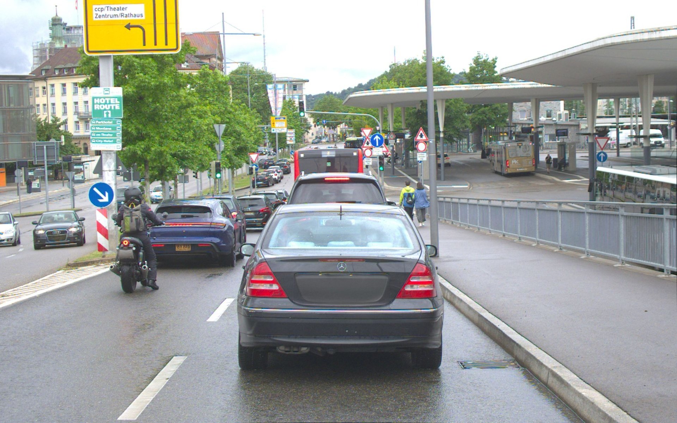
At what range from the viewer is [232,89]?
68.5 meters

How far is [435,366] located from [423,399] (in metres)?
1.09

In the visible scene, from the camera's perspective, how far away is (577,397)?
8428mm

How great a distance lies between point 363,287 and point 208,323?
16.1 feet

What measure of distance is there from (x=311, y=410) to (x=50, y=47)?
21.9 metres

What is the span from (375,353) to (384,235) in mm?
1481

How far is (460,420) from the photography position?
8066mm

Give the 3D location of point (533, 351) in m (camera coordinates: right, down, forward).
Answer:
(1.69, 1.23, 10.36)

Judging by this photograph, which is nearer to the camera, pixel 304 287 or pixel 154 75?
pixel 304 287

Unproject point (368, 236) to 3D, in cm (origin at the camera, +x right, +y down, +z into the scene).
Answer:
(25, 22, 930)

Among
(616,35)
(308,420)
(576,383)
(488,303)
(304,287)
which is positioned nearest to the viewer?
(308,420)

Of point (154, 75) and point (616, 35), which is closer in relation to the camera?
point (154, 75)

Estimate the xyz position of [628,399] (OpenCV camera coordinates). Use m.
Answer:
(1.89, 1.24, 7.84)

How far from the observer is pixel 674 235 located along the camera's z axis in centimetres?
1669

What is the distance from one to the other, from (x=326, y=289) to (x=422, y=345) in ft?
2.75

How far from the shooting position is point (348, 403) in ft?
28.3

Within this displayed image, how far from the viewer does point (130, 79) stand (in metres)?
39.3

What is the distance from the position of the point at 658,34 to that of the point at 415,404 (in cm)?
3271

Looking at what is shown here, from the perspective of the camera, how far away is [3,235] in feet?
176

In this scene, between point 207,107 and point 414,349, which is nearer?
point 414,349

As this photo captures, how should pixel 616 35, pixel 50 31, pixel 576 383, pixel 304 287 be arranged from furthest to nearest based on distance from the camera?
pixel 616 35, pixel 50 31, pixel 304 287, pixel 576 383

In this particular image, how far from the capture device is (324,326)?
30.2 feet

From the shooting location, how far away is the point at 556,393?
9.06m
